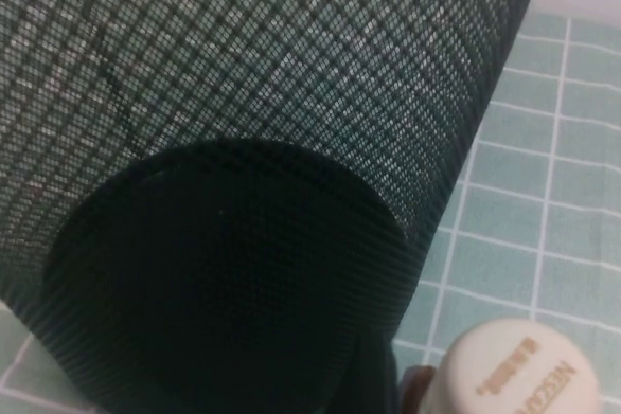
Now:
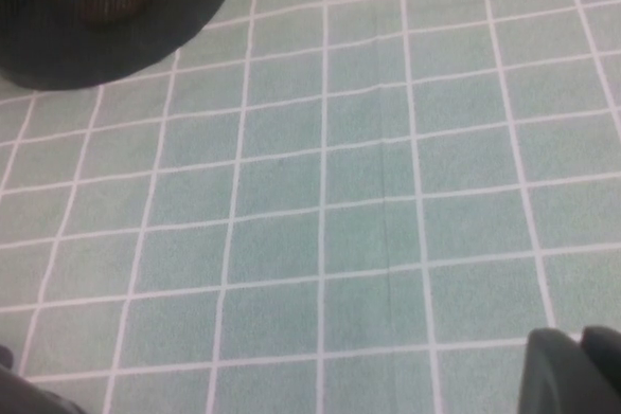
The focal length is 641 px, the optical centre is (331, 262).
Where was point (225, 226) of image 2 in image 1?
out of view
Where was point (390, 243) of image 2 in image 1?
out of view
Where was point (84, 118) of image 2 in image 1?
out of view
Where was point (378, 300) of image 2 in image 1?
out of view
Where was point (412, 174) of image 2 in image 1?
out of view
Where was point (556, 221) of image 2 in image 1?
out of view
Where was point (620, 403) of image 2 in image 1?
on the gripper
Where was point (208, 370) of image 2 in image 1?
out of view
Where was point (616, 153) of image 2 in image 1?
out of view
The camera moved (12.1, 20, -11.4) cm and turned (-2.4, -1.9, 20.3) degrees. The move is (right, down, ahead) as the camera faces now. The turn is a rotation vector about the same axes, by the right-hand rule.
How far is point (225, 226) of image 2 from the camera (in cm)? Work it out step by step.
In image 1: out of view, so can't triangulate
Estimated depth ≈ 33.7 cm
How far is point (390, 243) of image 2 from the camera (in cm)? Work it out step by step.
In image 1: out of view, so can't triangulate
Estimated depth ≈ 31.0 cm
